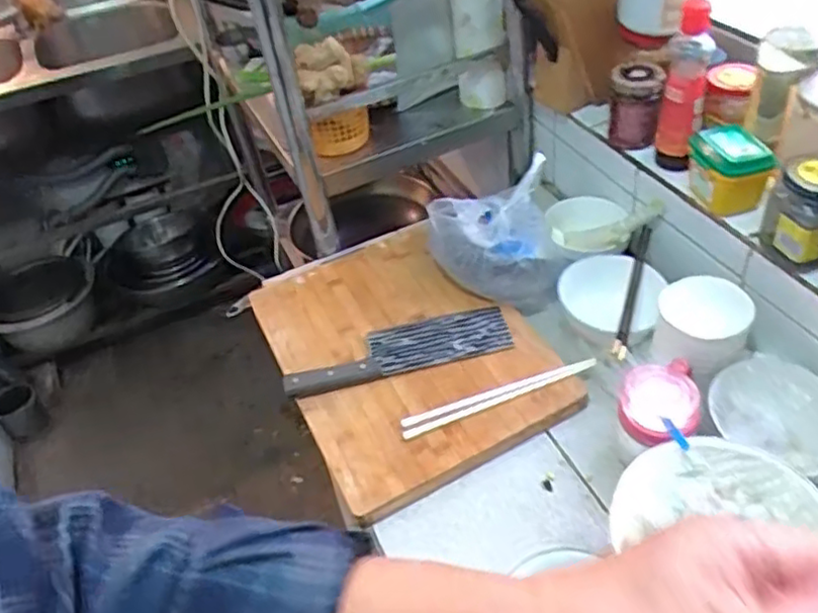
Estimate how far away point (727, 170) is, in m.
0.76
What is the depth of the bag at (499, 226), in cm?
89.0
